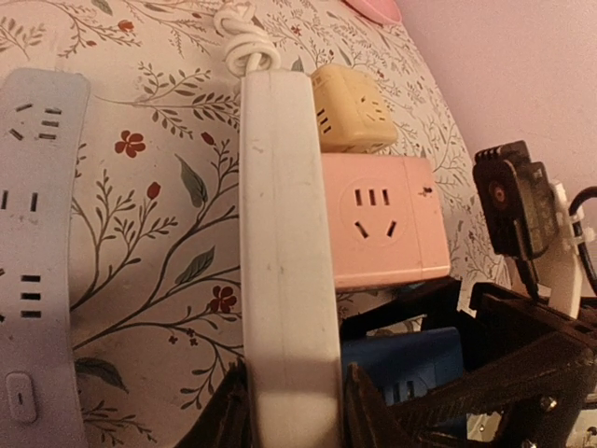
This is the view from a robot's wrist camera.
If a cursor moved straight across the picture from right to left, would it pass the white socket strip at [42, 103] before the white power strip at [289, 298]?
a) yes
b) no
b) no
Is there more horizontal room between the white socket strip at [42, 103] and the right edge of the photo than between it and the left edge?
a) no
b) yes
b) yes
